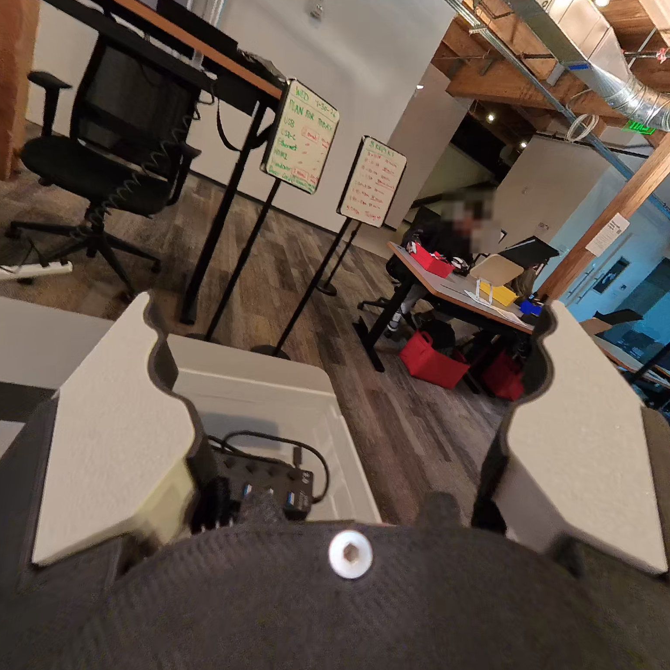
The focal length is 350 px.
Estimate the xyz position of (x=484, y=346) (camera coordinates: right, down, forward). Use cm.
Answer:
(128.9, 6.8, 294.5)

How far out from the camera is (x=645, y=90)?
9.644 feet

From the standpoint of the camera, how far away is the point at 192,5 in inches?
122.38

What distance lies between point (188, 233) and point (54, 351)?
2.63m

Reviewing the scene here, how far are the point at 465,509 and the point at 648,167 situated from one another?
384.7cm

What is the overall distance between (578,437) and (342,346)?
7.999 ft

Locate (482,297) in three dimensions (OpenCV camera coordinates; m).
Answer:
(1.083, -0.293, 2.489)

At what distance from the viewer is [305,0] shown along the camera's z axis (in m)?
3.30

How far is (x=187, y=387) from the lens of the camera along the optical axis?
15.44 inches

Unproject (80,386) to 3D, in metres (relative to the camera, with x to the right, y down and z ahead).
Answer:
(-0.059, 0.011, 0.085)

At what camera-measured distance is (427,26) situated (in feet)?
12.04

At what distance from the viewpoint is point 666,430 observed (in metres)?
0.07

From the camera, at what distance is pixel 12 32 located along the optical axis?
1.74 metres

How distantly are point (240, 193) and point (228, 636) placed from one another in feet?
15.83

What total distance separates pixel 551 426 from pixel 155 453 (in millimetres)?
80

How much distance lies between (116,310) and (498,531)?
1.83m

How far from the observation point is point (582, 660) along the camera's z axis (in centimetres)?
4.2

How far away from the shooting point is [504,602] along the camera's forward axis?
1.84 inches
